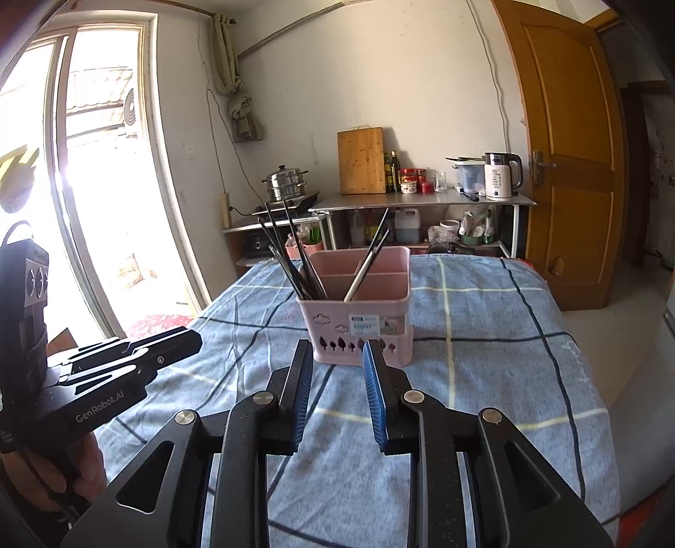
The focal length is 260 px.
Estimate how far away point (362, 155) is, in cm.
152.2
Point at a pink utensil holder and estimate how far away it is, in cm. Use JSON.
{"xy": [341, 328], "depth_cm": 34.5}
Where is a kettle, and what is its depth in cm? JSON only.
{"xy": [500, 189], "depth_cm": 100.6}
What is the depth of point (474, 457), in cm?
5.7
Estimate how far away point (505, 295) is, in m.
0.432
